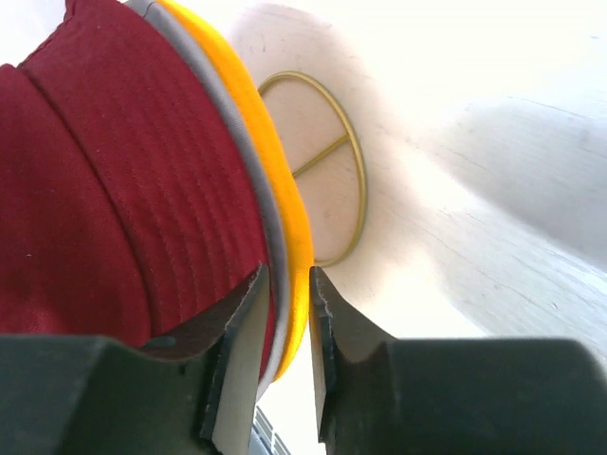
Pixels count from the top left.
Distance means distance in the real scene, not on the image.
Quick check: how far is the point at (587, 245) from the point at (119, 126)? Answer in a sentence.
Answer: It comes to 184mm.
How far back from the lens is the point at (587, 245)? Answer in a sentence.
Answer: I'd estimate 141mm.
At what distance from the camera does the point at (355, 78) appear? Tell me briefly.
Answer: Depth: 207mm.
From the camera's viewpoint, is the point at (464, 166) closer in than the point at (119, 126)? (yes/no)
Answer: no
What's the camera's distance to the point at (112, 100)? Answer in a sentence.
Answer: It's roughly 141mm from the lens.
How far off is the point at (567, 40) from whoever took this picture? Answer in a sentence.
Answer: I'd say 128mm.
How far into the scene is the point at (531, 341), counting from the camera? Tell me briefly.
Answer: Maybe 35mm.
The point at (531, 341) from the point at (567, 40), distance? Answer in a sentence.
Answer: I get 140mm.
